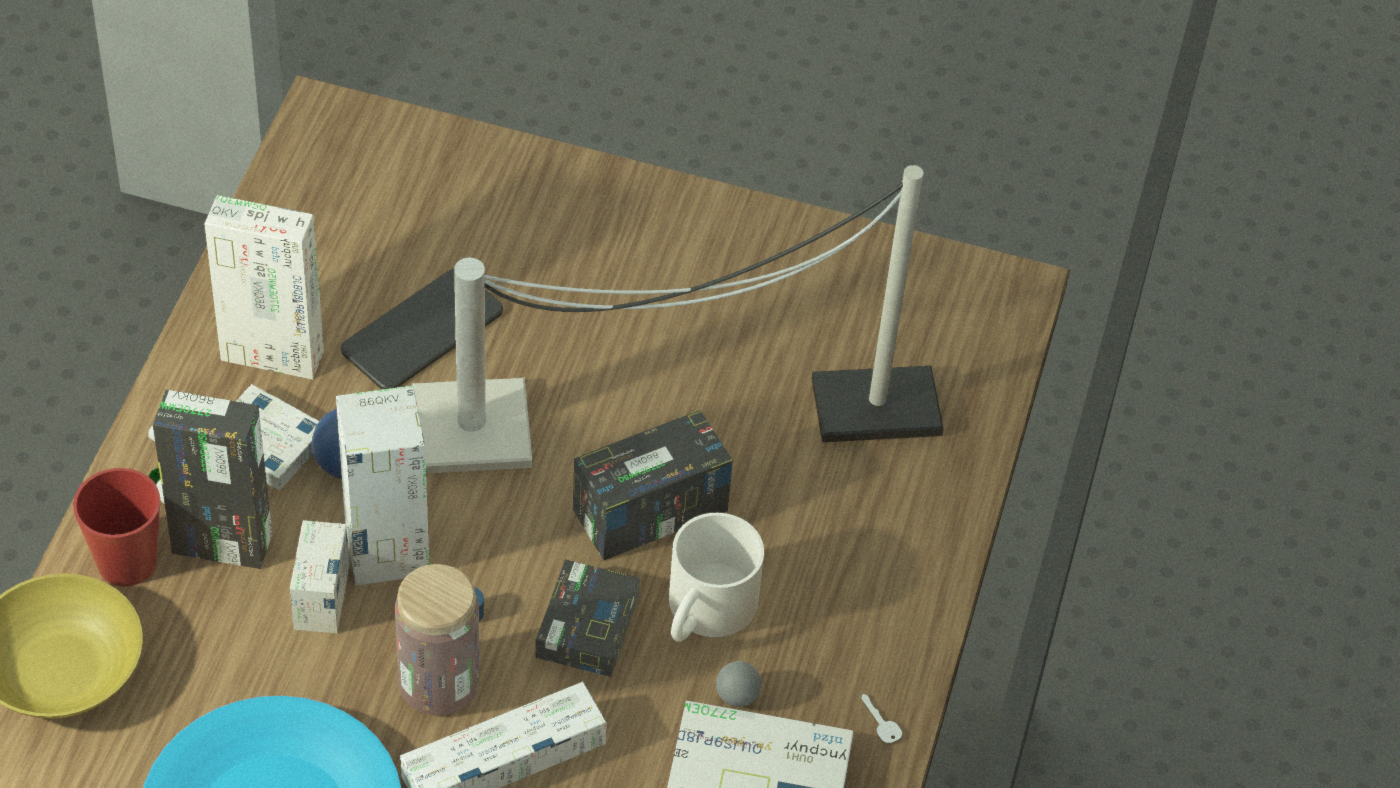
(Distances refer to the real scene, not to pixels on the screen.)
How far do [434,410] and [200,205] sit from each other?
1.28 meters

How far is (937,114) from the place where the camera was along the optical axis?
4.20m

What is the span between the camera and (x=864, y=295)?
294.7 centimetres

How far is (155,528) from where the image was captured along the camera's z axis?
8.684 ft

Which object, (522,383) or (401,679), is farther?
(522,383)

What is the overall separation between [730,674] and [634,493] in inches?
7.42

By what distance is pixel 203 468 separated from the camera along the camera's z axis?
2.60 meters

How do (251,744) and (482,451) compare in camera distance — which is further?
(482,451)

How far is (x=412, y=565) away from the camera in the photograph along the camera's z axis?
269.9cm

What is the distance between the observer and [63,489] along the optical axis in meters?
3.72

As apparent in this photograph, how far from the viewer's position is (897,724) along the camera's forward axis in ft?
8.68

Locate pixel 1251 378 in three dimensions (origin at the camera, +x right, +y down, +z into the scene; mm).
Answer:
(722, -20, 3930)

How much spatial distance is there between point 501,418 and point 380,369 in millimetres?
131

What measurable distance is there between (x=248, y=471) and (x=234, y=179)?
1.40 metres

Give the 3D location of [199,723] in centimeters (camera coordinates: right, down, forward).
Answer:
(-43.0, 28.3, 258.1)

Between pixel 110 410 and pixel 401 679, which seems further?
pixel 110 410

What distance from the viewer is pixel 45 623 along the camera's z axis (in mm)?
2654
